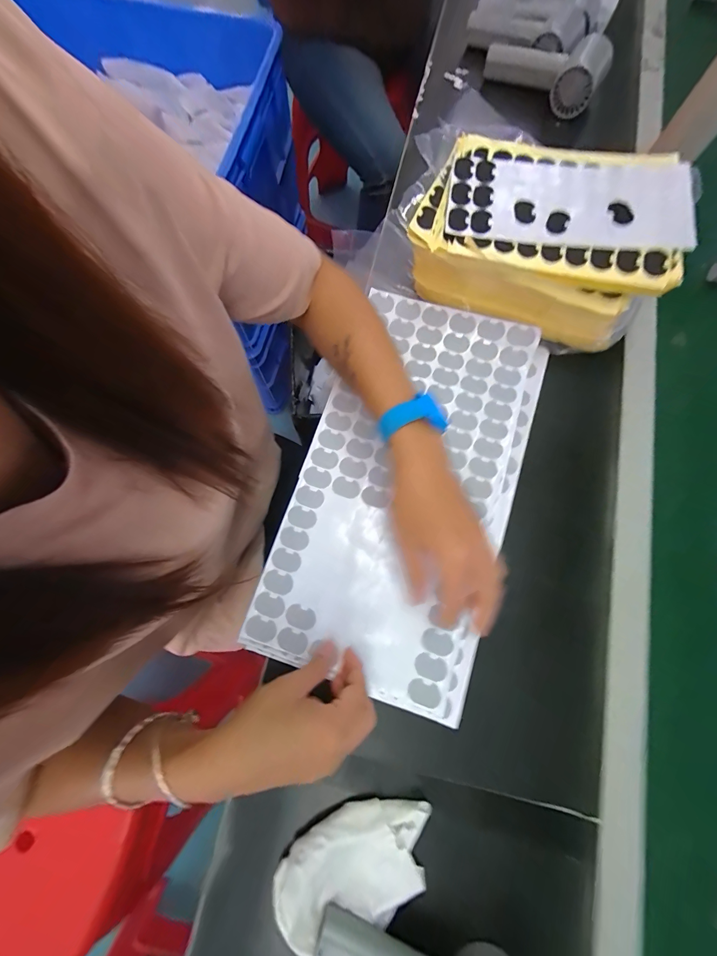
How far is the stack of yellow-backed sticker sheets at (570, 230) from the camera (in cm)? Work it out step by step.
Edges: (407, 235), (696, 235)
Actual size ≈ 30.7 cm
Apparent size = 696 − 407 = 289 px
Focal length ≈ 340 px
Depth = focal length × actual size / apparent size = 340 × 30.7 / 289 = 36.1 cm
